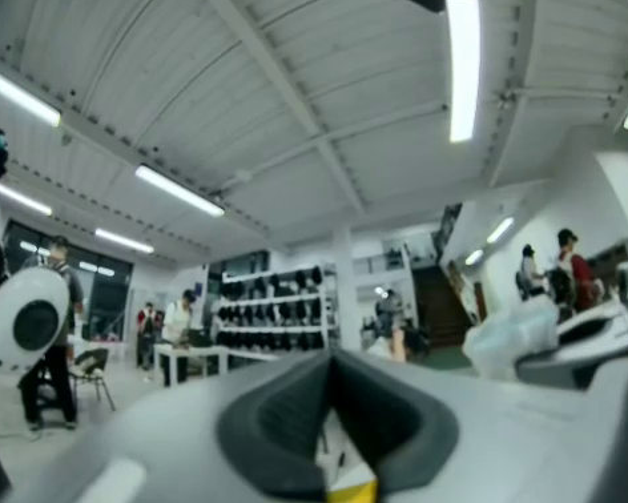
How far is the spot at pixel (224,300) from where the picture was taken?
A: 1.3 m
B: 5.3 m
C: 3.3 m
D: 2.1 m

C: 3.3 m

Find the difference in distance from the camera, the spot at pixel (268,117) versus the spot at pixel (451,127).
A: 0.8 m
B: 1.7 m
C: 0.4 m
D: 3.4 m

C: 0.4 m

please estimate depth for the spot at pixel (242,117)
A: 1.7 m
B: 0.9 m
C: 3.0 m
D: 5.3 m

A: 1.7 m

